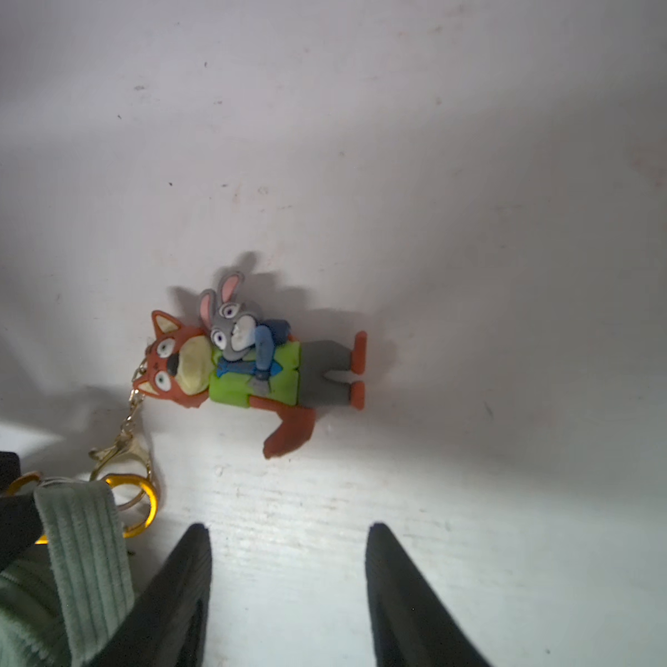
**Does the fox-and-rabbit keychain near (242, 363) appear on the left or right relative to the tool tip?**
Left.

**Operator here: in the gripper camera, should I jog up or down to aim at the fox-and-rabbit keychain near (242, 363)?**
Up.

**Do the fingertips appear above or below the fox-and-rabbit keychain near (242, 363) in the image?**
Below.

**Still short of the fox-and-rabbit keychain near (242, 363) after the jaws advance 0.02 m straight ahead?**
Yes.

